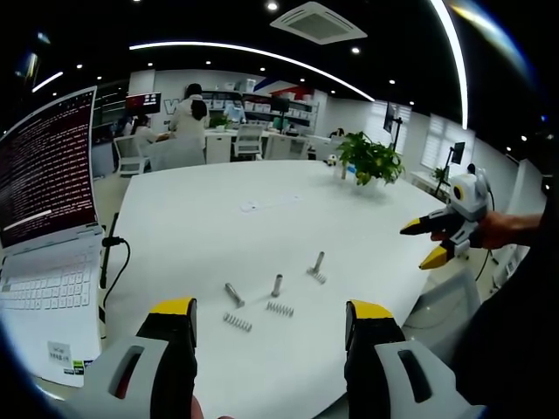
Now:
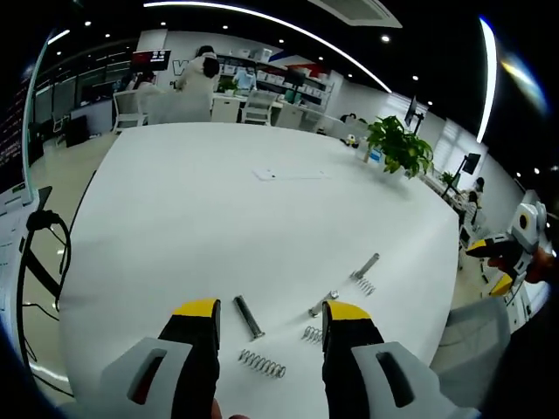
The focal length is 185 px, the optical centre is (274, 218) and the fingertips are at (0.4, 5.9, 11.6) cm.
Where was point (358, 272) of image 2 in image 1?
[313, 268]
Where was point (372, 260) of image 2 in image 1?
[321, 258]
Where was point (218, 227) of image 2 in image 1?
[214, 247]
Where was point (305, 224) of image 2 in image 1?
[277, 239]
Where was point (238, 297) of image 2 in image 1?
[227, 284]
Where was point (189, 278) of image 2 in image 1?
[196, 277]
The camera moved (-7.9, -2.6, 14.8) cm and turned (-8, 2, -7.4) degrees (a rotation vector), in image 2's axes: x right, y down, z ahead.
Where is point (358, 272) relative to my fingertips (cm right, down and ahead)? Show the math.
Match in image 1: (313, 268)
Lens distortion: too large to triangulate
Depth ≈ 28.9 cm
Right of the camera ≈ 14.6 cm
Down from the camera ≈ 9.6 cm
From the fingertips = (right, down, depth) - fingertips = (14.6, 9.6, 28.9) - (0.4, 5.9, 11.6) = (14.2, 3.7, 17.3) cm
Between the fingers? no
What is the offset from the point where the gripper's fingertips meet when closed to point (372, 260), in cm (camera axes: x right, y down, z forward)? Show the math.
Match in image 1: (321, 258)
Lens distortion: too large to triangulate
Depth ≈ 26.5 cm
Right of the camera ≈ 15.9 cm
Down from the camera ≈ 6.9 cm
From the fingertips = (right, down, depth) - fingertips = (15.9, 6.9, 26.5) - (0.4, 5.9, 11.6) = (15.5, 1.0, 14.9) cm
Between the fingers? no
